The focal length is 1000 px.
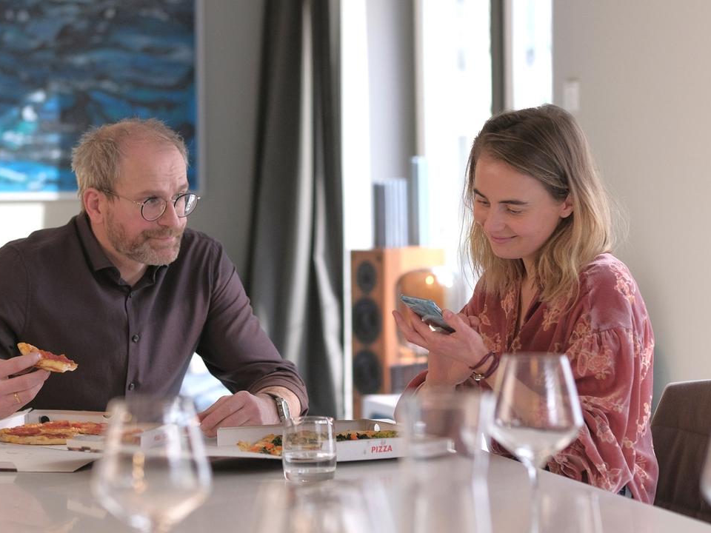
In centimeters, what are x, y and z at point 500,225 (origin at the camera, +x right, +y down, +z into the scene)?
(29, -8, 202)

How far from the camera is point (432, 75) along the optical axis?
18.3 feet

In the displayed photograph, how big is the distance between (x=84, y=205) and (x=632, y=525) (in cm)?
170

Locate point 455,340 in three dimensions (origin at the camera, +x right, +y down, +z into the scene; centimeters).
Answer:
(18, 13, 181)

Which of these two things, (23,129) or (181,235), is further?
(23,129)

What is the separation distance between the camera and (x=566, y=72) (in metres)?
4.01

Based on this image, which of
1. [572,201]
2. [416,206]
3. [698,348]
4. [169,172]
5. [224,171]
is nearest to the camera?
[572,201]

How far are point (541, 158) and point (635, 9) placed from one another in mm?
1881

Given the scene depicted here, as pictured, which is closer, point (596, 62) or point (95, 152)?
point (95, 152)

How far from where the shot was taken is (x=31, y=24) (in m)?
5.56

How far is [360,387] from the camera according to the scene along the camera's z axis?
487 centimetres

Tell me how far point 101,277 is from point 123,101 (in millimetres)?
3566

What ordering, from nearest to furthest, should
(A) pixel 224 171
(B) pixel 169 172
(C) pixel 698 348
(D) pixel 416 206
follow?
(B) pixel 169 172 → (C) pixel 698 348 → (D) pixel 416 206 → (A) pixel 224 171

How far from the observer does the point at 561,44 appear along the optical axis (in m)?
4.05

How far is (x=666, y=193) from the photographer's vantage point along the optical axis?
3.47 m

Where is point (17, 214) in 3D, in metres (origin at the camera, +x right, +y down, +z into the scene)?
(-1.92, -0.30, 5.60)

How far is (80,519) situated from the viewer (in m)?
1.25

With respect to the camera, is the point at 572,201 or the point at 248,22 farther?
the point at 248,22

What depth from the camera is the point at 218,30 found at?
5949 mm

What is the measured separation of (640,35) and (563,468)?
230 cm

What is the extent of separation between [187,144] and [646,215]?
298 centimetres

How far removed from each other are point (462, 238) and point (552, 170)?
69 centimetres

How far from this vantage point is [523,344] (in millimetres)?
2043
